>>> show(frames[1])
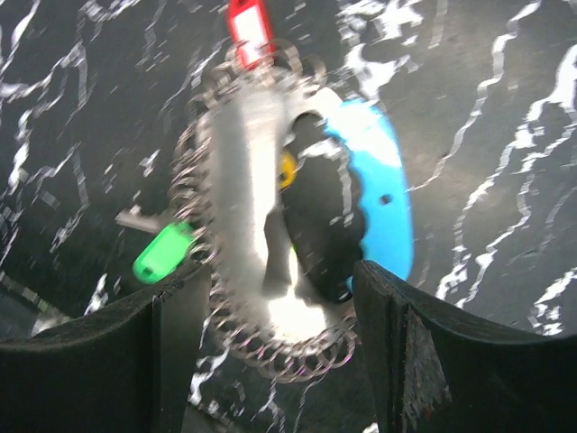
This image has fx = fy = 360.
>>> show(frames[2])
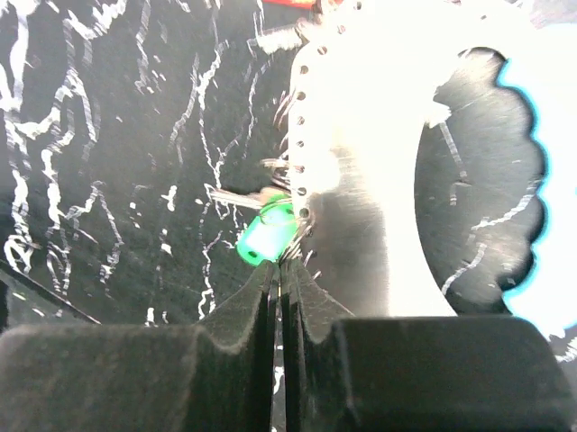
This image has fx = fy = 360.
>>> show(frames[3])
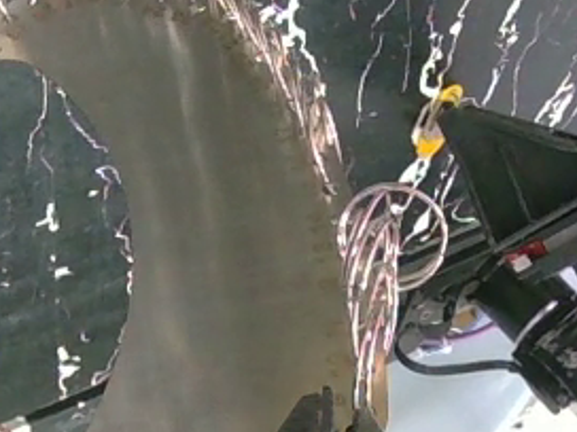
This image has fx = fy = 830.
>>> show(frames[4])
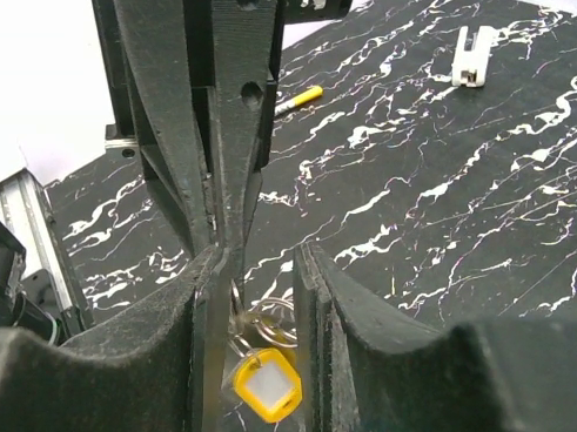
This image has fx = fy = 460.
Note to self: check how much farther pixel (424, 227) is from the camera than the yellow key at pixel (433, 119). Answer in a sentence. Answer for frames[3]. The camera's distance to pixel (424, 227) is greater than its distance to the yellow key at pixel (433, 119) by 0.072 m.
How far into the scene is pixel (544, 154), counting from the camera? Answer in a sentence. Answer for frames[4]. The z-distance from the camera to pixel (544, 154) is 0.459 m.
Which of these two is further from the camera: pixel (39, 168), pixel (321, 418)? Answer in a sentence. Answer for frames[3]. Comparing pixel (39, 168) with pixel (321, 418), the object at greater depth is pixel (39, 168).
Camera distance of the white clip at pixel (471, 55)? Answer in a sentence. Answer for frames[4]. The z-distance from the camera to the white clip at pixel (471, 55) is 0.548 m.
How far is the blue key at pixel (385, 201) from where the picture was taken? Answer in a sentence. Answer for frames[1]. The range from the camera to the blue key at pixel (385, 201) is 0.204 m.
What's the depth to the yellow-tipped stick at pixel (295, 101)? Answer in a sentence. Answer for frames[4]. The scene depth at the yellow-tipped stick at pixel (295, 101) is 0.606 m.
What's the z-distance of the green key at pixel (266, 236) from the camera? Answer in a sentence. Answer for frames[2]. Looking through the camera, the green key at pixel (266, 236) is about 0.185 m away.
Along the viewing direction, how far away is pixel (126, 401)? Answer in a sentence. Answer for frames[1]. The distance from the camera to pixel (126, 401) comes out to 0.069 m.
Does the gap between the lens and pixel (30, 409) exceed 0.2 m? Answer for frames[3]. Yes.
